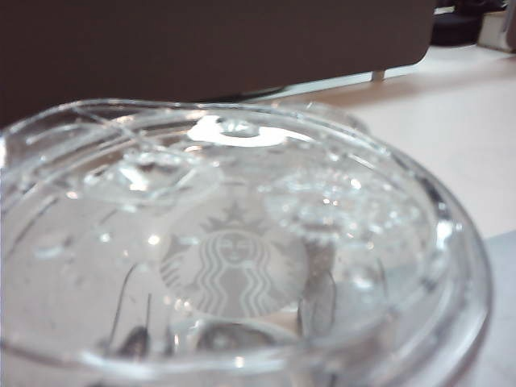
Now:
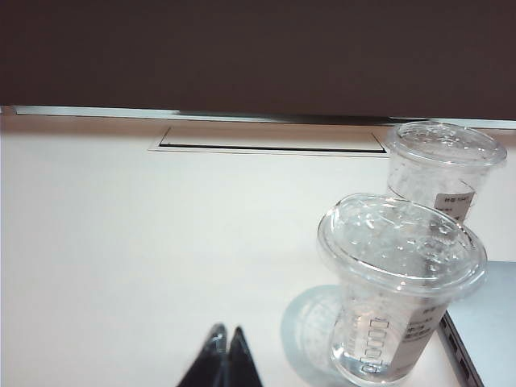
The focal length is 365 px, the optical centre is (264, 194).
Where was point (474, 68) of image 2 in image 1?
[316, 22]
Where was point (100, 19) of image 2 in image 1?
out of view
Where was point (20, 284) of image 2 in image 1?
out of view
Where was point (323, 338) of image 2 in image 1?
out of view
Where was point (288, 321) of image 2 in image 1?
out of view
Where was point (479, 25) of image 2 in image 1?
out of view
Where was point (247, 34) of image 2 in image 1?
[21, 19]
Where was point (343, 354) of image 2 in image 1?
out of view
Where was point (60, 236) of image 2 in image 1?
out of view
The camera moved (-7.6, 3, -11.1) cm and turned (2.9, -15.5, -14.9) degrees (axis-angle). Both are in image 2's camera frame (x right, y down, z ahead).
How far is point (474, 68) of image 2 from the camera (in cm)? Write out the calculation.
In image 1: (316, 22)
Lens distortion: small
Without the rotation = (316, 22) rotated by (-2.9, 15.5, 14.9) degrees = (465, 62)
Disparity in x = 465 - 474 = -9 px, too small to triangulate
Depth by eye ~ 65.4 cm
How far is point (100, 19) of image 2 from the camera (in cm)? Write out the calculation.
In image 1: out of view, so can't triangulate
Depth by eye ~ 61.4 cm
